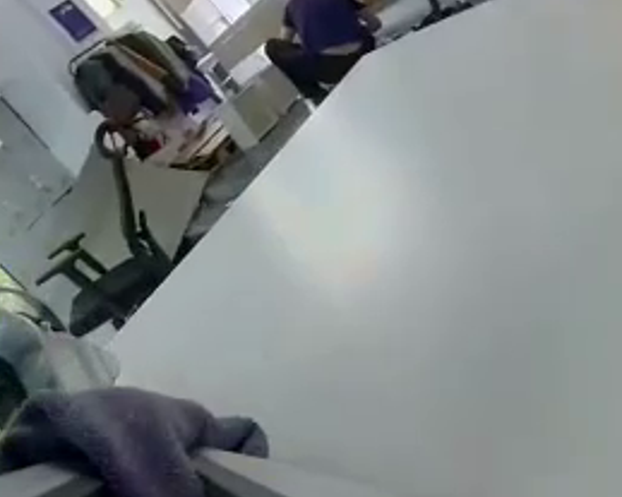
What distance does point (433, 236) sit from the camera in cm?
19.1

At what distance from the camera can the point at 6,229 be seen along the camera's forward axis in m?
1.984

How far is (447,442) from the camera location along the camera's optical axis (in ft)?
0.363

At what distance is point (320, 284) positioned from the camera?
0.687 ft

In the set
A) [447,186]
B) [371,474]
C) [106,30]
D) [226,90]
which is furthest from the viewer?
[226,90]

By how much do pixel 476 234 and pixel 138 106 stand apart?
10.610ft

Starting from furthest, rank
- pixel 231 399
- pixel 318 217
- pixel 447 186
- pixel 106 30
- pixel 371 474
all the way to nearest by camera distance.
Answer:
pixel 106 30, pixel 318 217, pixel 447 186, pixel 231 399, pixel 371 474

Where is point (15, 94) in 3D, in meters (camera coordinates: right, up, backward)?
(-2.149, 1.285, -2.069)

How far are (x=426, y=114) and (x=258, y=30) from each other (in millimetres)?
3408

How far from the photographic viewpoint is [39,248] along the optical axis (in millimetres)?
2156

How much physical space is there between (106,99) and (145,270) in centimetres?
200.9

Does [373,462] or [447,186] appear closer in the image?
[373,462]

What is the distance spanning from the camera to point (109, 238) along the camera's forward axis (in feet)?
7.081

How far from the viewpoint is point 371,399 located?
13.7 centimetres

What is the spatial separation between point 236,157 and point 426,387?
2688 mm

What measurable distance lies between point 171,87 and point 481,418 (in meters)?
3.526

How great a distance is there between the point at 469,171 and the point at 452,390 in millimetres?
132

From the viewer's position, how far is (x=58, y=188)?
228.2 centimetres

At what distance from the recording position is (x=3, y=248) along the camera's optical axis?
196.3cm

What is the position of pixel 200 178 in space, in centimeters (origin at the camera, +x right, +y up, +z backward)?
(-77.4, 52.0, -256.2)

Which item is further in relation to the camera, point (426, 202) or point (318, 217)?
point (318, 217)

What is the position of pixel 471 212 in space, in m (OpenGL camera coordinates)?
(0.080, 0.018, -0.189)

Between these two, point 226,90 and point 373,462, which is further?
point 226,90
